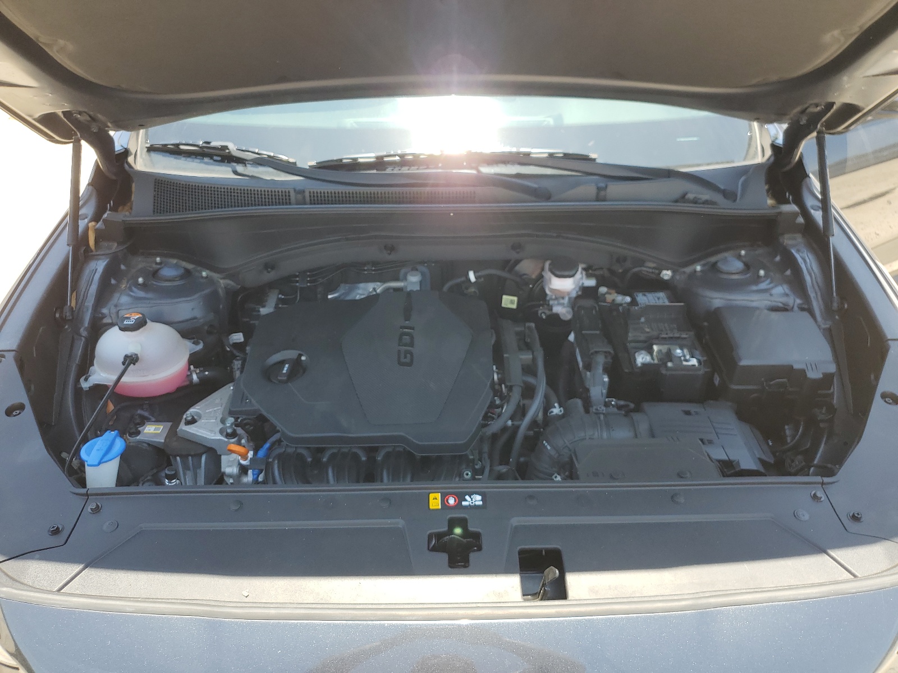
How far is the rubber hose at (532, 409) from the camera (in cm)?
115.0
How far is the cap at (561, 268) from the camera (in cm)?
137.5
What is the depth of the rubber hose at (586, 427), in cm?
107.0
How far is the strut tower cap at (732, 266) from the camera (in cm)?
138.0
